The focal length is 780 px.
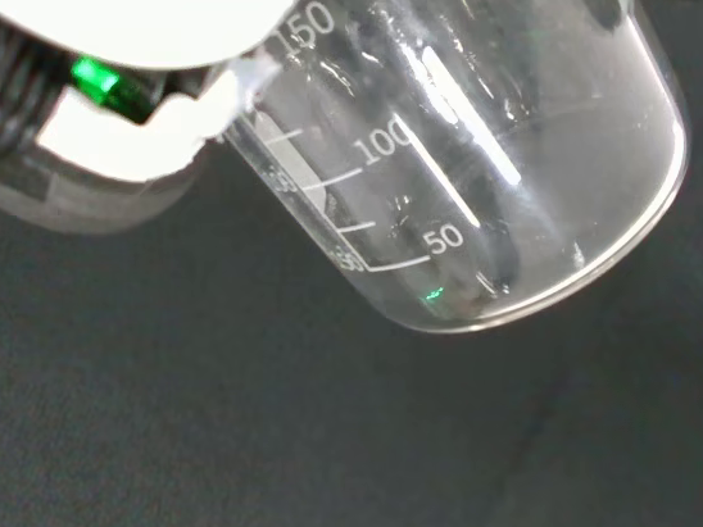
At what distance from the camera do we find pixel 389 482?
329mm

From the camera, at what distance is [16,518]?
0.27 metres

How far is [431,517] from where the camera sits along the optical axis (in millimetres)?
340

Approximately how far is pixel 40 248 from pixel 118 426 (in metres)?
0.07

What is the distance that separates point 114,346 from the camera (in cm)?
27.4

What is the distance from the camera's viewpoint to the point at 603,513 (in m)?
0.38

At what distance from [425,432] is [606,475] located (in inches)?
4.23

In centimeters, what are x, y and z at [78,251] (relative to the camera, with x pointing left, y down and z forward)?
(9.2, -0.4, 26.6)

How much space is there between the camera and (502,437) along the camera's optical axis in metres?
0.35

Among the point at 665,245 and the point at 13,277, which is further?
the point at 665,245

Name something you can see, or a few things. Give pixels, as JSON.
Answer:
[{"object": "held beaker", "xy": [474, 149]}]

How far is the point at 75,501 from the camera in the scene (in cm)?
27.6

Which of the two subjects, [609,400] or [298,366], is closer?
[298,366]

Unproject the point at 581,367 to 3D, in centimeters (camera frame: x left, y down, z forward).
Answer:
(-10.7, 4.8, 36.5)

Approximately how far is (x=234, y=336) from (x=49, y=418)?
6.9cm

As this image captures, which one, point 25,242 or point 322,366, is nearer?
point 25,242

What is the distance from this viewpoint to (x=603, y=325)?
1.205 ft

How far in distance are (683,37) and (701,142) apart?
0.164 feet
